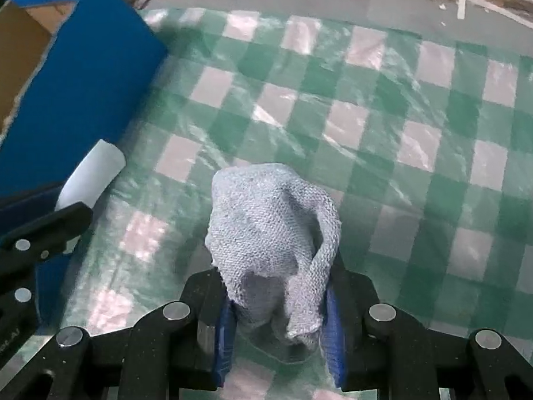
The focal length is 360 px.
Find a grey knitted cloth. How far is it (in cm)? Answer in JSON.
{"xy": [276, 229], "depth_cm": 9.5}
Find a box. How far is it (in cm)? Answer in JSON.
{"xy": [58, 75], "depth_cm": 22.4}
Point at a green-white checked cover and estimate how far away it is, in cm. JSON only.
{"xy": [531, 200], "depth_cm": 22.3}
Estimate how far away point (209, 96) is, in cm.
30.2
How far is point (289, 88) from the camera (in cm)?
29.3
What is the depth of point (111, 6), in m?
0.251
